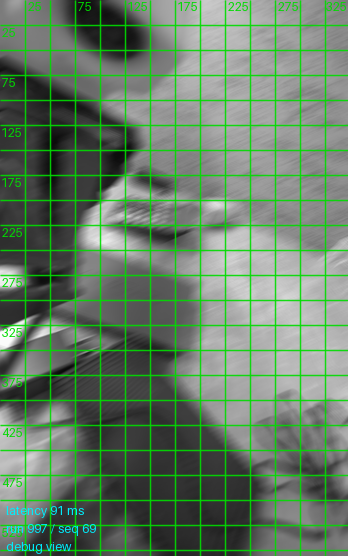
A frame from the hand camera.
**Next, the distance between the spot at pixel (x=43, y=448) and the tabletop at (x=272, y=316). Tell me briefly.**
Somewhere around 29.0cm.

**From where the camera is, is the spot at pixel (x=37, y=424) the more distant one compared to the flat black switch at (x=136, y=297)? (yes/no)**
No.

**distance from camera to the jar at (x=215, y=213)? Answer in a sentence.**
It's 44.4cm away.

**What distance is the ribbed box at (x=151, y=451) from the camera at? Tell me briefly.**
Around 12.7cm.

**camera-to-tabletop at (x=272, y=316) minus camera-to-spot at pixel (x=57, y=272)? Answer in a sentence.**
It's 21.3cm farther away.

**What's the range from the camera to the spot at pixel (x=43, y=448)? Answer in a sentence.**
The spot at pixel (x=43, y=448) sits about 13.4cm away.

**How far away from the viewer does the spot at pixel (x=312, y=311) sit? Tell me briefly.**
35.3cm from the camera.

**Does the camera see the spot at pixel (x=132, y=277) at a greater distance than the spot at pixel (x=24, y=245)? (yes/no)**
Yes.

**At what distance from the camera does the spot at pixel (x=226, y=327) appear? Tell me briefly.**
26.3cm or so.

